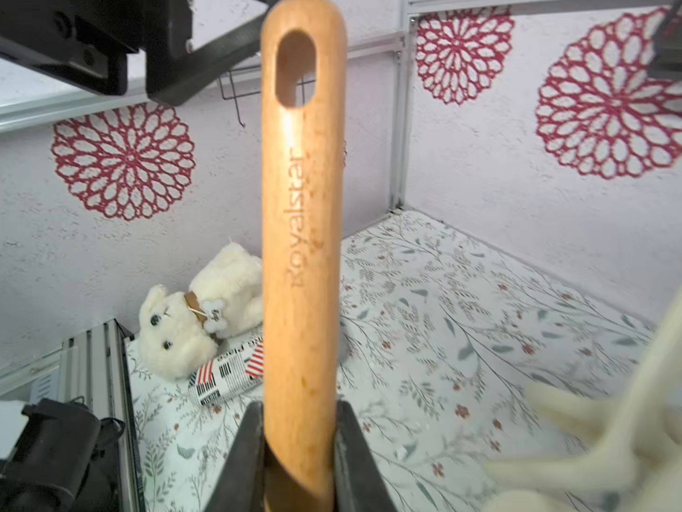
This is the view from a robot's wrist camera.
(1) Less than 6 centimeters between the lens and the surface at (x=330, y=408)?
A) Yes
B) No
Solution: B
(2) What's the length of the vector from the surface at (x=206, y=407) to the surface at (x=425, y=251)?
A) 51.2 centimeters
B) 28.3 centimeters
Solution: A
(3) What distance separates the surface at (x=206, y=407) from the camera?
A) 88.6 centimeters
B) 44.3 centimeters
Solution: B
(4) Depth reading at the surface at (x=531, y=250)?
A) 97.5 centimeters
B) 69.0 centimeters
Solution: B
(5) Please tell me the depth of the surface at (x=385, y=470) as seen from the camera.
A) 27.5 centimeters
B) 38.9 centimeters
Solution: B
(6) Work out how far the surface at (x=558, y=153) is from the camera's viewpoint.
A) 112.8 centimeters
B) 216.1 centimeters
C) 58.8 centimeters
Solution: C
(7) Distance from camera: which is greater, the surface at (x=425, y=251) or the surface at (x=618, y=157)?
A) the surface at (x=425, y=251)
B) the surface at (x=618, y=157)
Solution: A
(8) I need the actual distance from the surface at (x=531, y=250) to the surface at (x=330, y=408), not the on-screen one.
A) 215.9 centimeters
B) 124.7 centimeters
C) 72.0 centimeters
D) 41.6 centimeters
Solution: C
